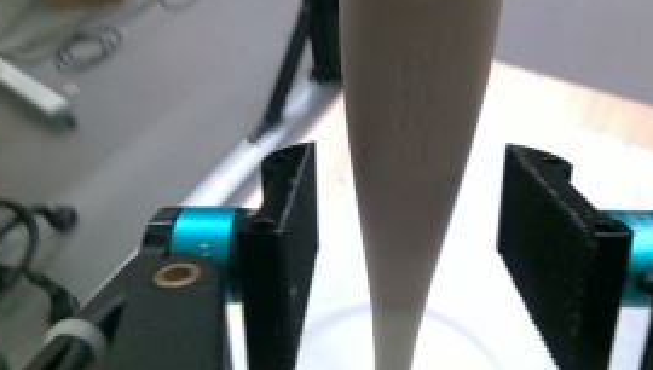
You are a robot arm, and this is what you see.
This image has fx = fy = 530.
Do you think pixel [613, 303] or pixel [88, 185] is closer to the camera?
I'd say pixel [613, 303].
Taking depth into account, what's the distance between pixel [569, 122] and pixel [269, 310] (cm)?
My estimate is 61.1 centimetres.
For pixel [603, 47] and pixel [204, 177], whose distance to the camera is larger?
Pixel [603, 47].
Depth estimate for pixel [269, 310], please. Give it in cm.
Close to 8.1 centimetres.
